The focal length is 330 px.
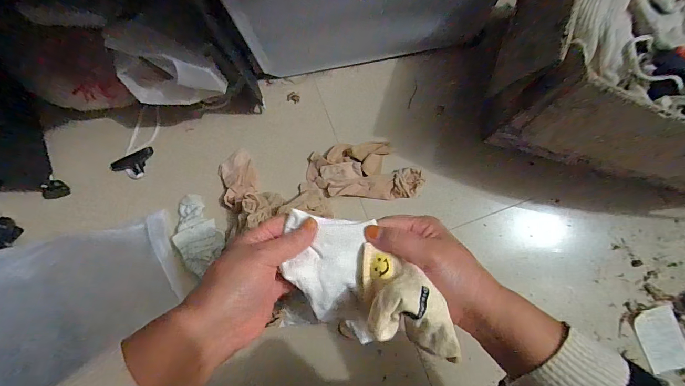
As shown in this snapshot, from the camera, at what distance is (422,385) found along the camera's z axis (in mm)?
489

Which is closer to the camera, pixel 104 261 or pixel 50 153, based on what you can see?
pixel 104 261

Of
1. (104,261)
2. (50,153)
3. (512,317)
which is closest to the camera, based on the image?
(512,317)

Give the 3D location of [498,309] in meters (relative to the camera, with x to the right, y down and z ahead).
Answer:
(0.121, 0.090, 0.258)

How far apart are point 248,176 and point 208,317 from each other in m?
0.33

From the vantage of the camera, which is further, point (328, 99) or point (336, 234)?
point (328, 99)

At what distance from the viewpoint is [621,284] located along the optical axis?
0.50m

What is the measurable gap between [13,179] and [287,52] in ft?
1.71

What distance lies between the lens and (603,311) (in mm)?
498

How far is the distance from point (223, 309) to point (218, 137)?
39.1 cm

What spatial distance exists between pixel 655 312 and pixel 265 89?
2.350 feet

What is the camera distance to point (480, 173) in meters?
0.53

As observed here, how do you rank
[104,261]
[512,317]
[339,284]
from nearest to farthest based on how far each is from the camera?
1. [512,317]
2. [339,284]
3. [104,261]

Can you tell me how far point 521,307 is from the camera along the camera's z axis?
0.854 feet

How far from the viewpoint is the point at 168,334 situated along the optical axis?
22.4 centimetres

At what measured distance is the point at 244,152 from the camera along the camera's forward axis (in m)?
0.55

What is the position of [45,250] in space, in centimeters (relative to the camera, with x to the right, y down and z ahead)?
(-41.2, 8.0, 46.4)

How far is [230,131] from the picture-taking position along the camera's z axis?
56.1 centimetres

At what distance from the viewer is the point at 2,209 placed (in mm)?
559

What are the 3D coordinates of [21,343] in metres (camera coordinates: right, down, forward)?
(-0.428, 0.200, 0.447)

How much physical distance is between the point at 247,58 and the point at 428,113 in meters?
0.31

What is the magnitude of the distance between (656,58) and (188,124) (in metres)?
0.64
